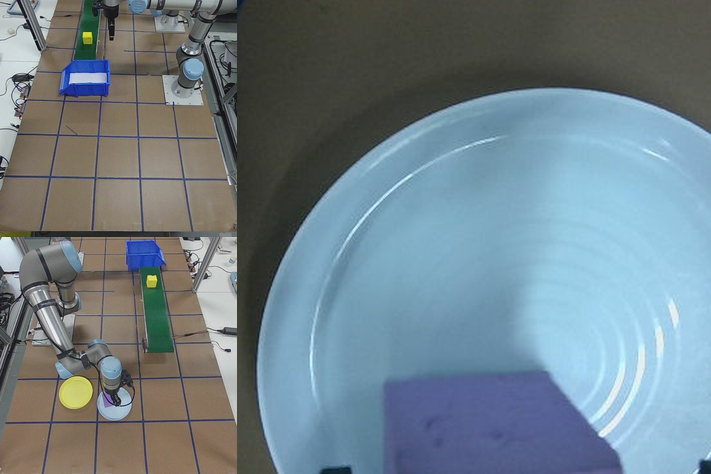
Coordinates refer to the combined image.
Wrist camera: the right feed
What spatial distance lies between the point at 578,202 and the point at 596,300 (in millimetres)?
35

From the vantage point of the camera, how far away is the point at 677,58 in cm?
20.2

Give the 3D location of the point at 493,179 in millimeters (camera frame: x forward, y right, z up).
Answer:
(201, 7, 19)

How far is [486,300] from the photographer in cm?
20.8

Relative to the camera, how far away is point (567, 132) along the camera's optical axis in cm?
19.9

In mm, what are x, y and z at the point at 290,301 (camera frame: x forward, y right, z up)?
(198, -60, -21)

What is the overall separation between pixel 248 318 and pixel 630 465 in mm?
149

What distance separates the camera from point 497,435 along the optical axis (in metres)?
0.173

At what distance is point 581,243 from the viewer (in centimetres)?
20.7

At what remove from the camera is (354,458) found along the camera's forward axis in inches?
8.33

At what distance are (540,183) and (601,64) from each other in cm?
4.4

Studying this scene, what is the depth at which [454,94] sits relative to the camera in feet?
0.653

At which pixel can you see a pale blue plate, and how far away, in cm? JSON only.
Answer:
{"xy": [683, 278], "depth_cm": 21.2}

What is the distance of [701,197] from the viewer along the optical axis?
0.674 ft

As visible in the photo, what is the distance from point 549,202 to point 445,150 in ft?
0.128
